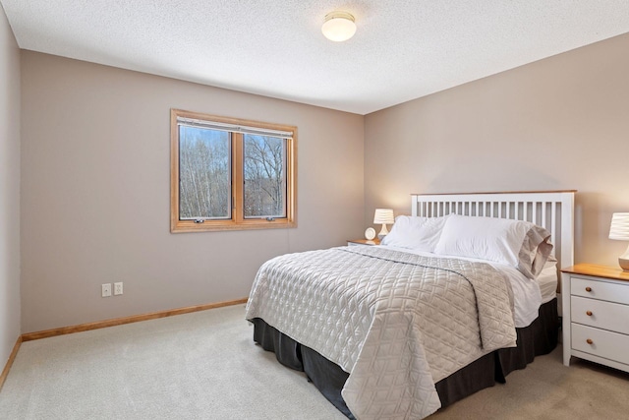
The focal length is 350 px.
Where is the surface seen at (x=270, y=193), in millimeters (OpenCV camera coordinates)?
(-543, -207, 4355)

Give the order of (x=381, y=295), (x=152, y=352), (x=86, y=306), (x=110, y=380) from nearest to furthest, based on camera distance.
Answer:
1. (x=381, y=295)
2. (x=110, y=380)
3. (x=152, y=352)
4. (x=86, y=306)

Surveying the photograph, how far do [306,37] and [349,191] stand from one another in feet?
8.26

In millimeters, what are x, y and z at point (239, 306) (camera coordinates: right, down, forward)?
(-828, 1060, 3865)

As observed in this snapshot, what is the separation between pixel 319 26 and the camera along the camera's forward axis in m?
2.53

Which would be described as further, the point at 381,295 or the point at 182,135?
the point at 182,135

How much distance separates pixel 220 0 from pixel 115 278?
101 inches

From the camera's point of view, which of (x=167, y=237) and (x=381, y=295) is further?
(x=167, y=237)

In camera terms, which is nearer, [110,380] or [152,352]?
[110,380]

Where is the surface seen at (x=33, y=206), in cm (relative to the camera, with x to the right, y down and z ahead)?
(-234, -3, 292)

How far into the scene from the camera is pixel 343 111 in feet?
15.9

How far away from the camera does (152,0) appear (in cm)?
223

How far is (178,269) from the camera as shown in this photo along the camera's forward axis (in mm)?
3613

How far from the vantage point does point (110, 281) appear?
3.25m

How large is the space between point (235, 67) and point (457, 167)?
251 cm

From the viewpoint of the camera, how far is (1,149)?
225cm

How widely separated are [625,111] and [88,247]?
4.52 m

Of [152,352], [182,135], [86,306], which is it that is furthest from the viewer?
[182,135]

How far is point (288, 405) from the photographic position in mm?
1975

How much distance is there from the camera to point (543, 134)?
10.1 feet

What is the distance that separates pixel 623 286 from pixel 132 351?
11.2 feet

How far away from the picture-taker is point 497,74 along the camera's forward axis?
3418 mm

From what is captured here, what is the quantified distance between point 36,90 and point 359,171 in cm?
364
